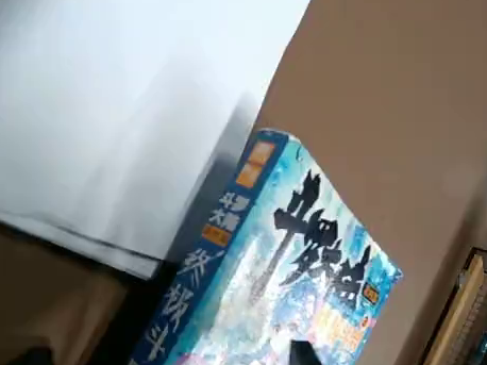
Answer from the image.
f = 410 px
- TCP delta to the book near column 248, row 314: Right: 28 millimeters; up: 12 millimeters; forward: 2 millimeters
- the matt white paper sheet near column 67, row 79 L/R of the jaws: Left
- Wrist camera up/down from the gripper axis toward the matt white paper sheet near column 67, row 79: Up
